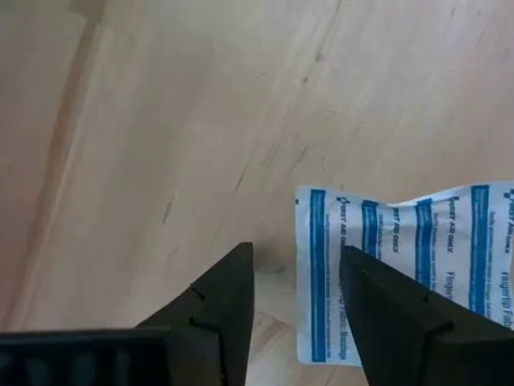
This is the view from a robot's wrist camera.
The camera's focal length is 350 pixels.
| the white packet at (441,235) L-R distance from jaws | Right: 4.1 cm. |
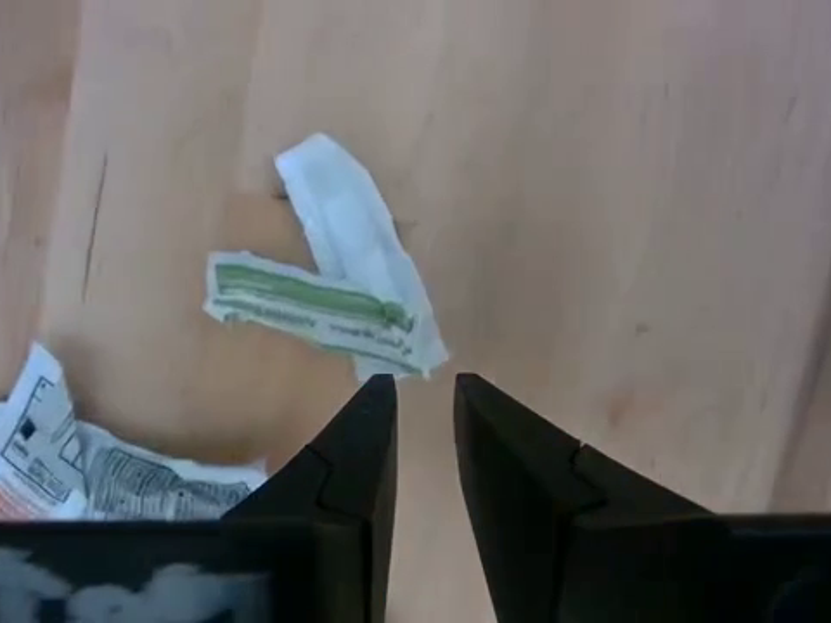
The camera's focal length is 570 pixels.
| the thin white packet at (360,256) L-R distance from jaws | Left: 1.6 cm. |
